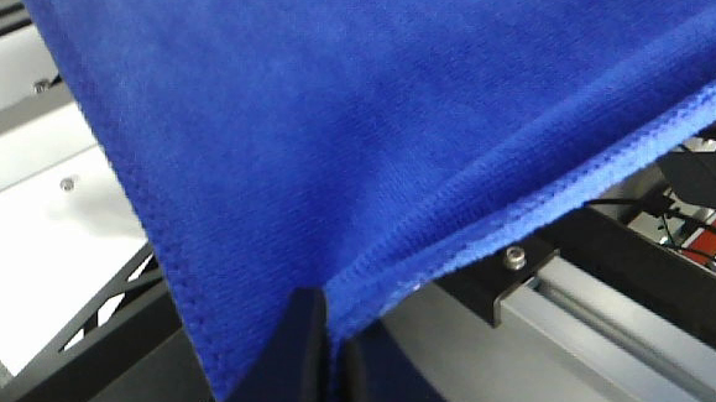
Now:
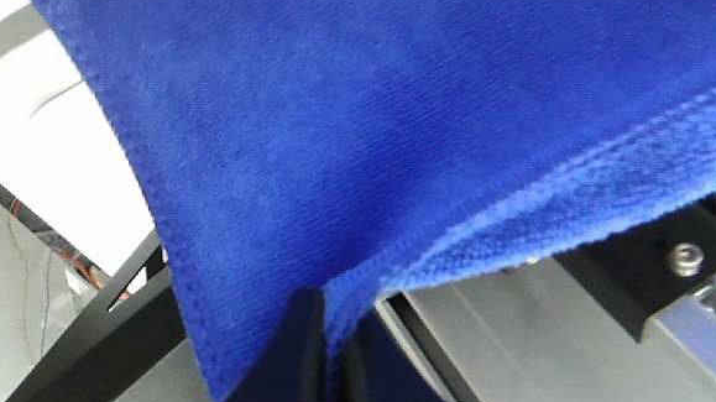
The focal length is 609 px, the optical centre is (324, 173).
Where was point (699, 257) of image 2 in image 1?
[522, 254]
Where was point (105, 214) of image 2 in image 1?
[25, 315]
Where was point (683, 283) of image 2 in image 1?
[517, 276]
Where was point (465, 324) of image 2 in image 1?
hidden
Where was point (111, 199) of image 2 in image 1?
[34, 299]
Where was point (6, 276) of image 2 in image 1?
out of view
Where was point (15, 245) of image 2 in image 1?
out of view
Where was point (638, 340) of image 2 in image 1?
[493, 325]
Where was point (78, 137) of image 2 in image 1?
[12, 234]
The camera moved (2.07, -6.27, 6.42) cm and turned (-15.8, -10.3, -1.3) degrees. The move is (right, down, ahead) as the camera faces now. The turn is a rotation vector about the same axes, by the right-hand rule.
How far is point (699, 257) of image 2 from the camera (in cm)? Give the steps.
Same point in image 1: (522, 254)
Lens distortion: small
With the camera's turn undone = (522, 254) rotated by (15.8, 10.3, 1.3) degrees = (653, 90)
Shift in y = 90 - 257 = -167 px
Pixels from centre = 90 - 173 = -83 px
Depth = (focal length × move down - pixels from centre × move ahead) / shift = (609 × (-6.27) - (-83) × 6.42) / (-167) = (-3818.43 - (-532.86)) / (-167) = -3285.57 / (-167) = 19.7 cm
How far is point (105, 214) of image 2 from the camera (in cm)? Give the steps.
Same point in image 1: (25, 315)
Lens distortion: small
With the camera's turn undone = (25, 315) rotated by (15.8, 10.3, 1.3) degrees = (156, 135)
Shift in y = 135 - 214 = -79 px
Pixels from centre = 135 - 173 = -38 px
Depth = (focal length × move down - pixels from centre × move ahead) / shift = (609 × (-6.27) - (-38) × 6.42) / (-79) = (-3818.43 - (-243.96)) / (-79) = -3574.47 / (-79) = 45.2 cm
